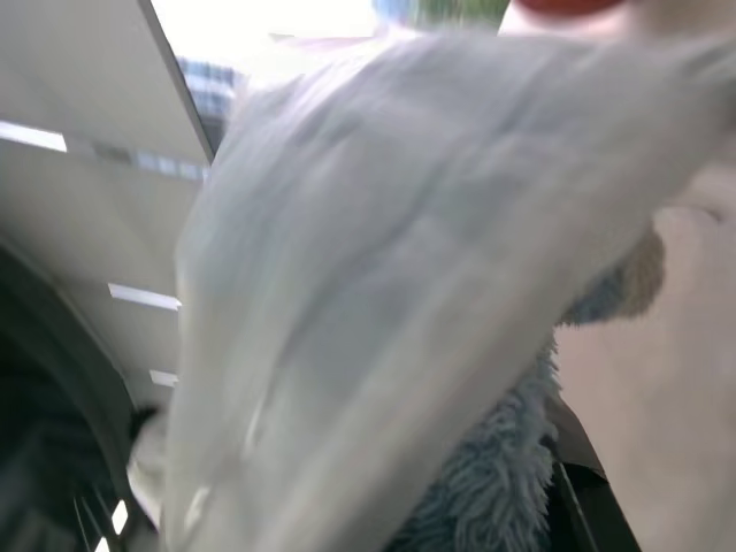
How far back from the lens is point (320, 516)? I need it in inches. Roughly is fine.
3 inches
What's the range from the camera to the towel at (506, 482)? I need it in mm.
63 millimeters
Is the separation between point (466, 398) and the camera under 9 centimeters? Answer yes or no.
yes
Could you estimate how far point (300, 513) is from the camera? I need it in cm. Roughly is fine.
7 centimeters
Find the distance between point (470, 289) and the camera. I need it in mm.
71 millimeters
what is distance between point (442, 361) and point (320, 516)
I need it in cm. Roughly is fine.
3 centimeters
